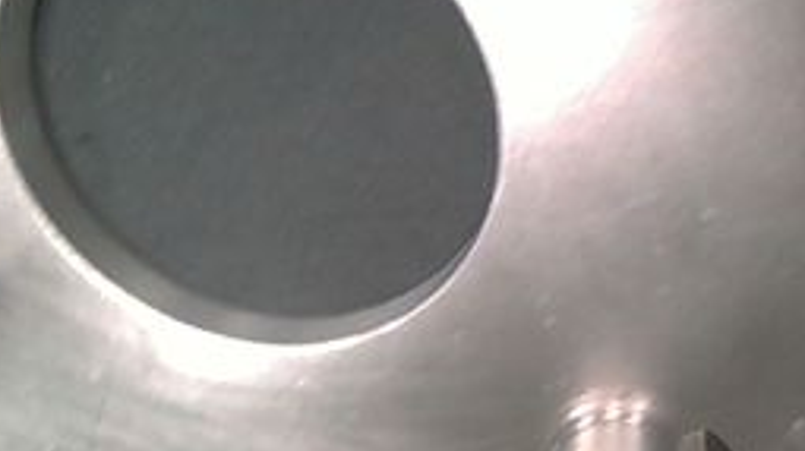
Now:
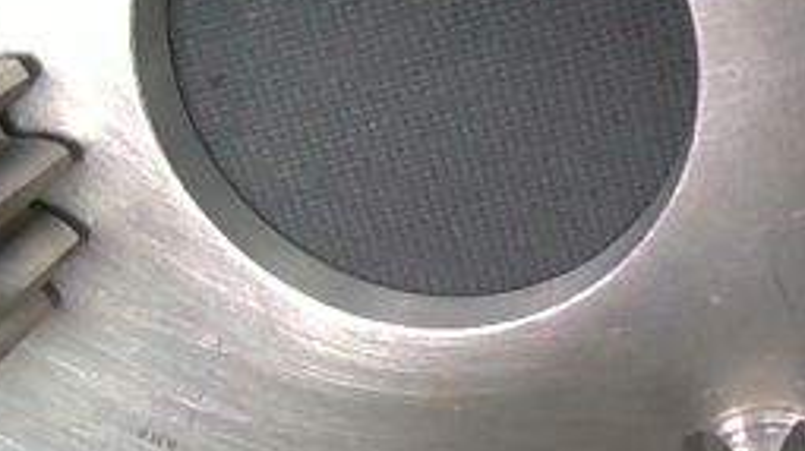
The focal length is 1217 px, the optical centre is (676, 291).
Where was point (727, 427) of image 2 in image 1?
[572, 416]
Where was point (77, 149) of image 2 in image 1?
out of view
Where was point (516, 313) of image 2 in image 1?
[369, 326]
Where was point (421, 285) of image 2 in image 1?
[286, 308]
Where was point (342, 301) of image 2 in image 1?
[215, 326]
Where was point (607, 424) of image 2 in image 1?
[462, 422]
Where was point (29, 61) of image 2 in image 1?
out of view
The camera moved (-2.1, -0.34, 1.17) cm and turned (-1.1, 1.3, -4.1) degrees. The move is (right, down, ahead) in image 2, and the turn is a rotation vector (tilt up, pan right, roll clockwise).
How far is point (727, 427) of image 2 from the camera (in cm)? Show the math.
Match in image 1: (572, 416)
Lens distortion: small
Corrected for the turn = (572, 416) rotated by (1.1, -1.3, 4.1) degrees = (537, 384)
Disparity in x = 537 - 727 = -190 px
Pixels from centre = 537 - 676 = -139 px
Depth = (focal length * move right - pixels from centre * move ahead) / disparity = (1217 * (-2.1) - (-139) * 1.17) / (-190) = (-2555.7 - (-162.63)) / (-190) = -2393.07 / (-190) = 12.6 cm
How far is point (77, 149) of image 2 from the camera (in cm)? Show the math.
Match in image 1: out of view, so can't triangulate
Depth by eye ≈ 11.1 cm
